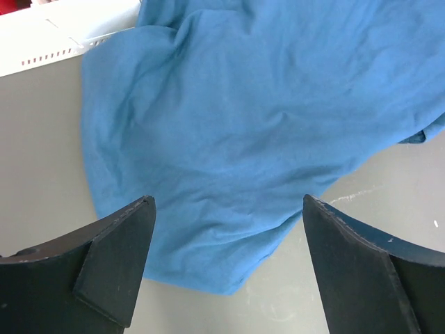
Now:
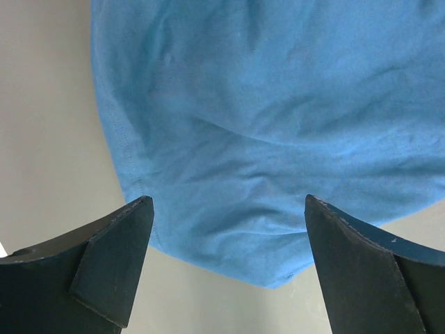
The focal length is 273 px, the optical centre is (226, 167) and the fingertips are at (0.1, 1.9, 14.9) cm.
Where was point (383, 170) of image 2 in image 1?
[285, 179]
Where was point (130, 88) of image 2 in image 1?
[108, 145]
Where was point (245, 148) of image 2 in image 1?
[193, 180]
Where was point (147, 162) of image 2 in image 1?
[120, 199]
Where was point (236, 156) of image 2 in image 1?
[186, 186]
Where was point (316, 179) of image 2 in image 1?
[244, 193]
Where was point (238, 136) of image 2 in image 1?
[186, 171]
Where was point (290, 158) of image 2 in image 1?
[224, 182]
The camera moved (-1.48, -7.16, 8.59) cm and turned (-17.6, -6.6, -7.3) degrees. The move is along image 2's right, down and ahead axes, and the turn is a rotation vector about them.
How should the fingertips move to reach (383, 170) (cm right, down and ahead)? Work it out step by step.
Same point in image 1: (285, 179)
Lens distortion: small
With the camera's turn undone = (285, 179) rotated by (17.6, 6.6, 7.3) degrees = (325, 103)
Parallax in y = 103 - 170 = -67 px
Pixels from centre = 103 - 167 = -64 px
Depth = (focal length * move down - pixels from centre * move ahead) / parallax = (273 * (-7.16) - (-64) * 8.59) / (-67) = (-1954.68 - (-549.76)) / (-67) = -1404.92 / (-67) = 21.0 cm
Right of the camera ≈ 12.3 cm
Down from the camera ≈ 0.2 cm
From the fingertips = (right, down, depth) - fingertips = (12.3, 0.2, 21.0) - (0.1, 1.9, 14.9) = (12.2, -1.7, 6.1) cm
Between the fingers? no
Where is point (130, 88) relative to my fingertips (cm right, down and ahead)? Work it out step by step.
Same point in image 1: (108, 145)
Lens distortion: small
With the camera's turn undone = (108, 145) rotated by (17.6, 6.6, 7.3) degrees = (145, 45)
Parallax in y = 45 - 88 = -43 px
Pixels from centre = 45 - 167 = -122 px
Depth = (focal length * move down - pixels from centre * move ahead) / parallax = (273 * (-7.16) - (-122) * 8.59) / (-43) = (-1954.68 - (-1047.98)) / (-43) = -906.7 / (-43) = 21.1 cm
Right of the camera = (x - centre x) * depth / focal length = (130 - 226) * 21.1 / 273 = -7.4 cm
Down from the camera = (y - centre y) * depth / focal length = (88 - 167) * 21.1 / 273 = -6.1 cm
From the fingertips = (right, down, depth) - fingertips = (-7.4, -6.1, 21.1) - (0.1, 1.9, 14.9) = (-7.5, -8.0, 6.2) cm
Between the fingers? no
